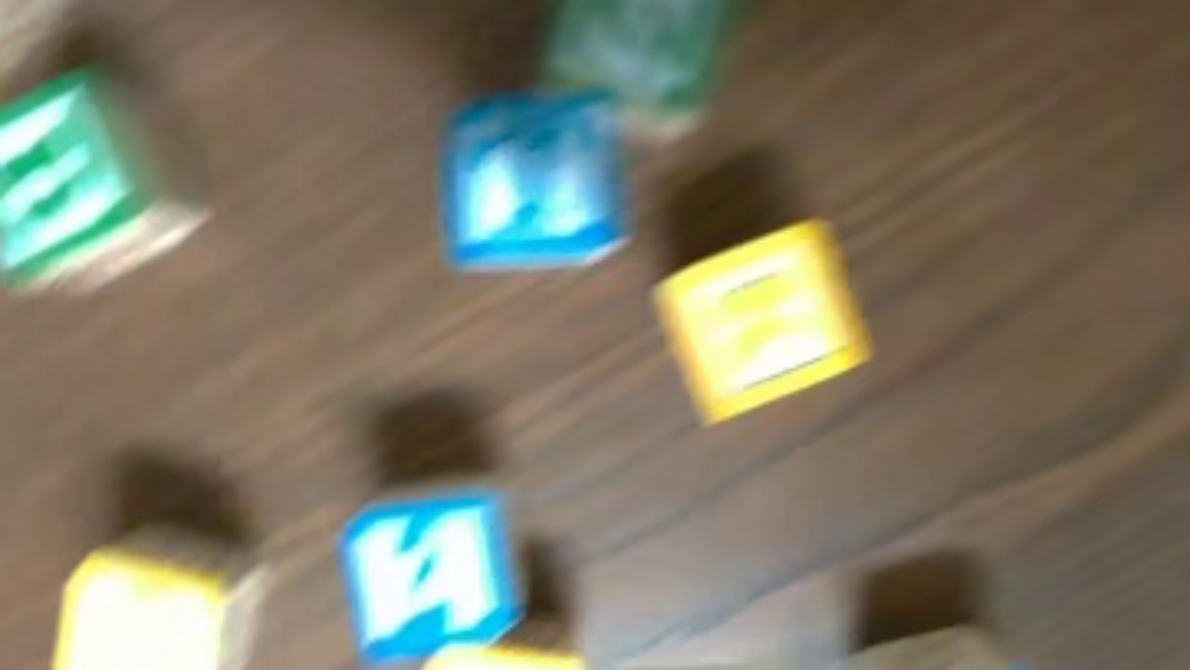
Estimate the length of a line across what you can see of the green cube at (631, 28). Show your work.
Physical span ≈ 3.2 cm
Endpoints: (561, 8), (722, 56)
Span in the image = sqrt((722 - 561)^2 + (56 - 8)^2) = 168 px
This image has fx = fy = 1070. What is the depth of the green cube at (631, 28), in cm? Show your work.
Distance = focal length * physical span / span in the image = 1070 * 3.2 / 168 = 20.4 cm
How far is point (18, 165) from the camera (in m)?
0.203
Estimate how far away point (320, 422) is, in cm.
24.1
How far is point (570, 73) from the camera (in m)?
0.202
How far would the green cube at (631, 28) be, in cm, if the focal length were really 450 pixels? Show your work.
Distance = focal length * physical span / span in the image = 450 * 3.2 / 168 = 8.6 cm
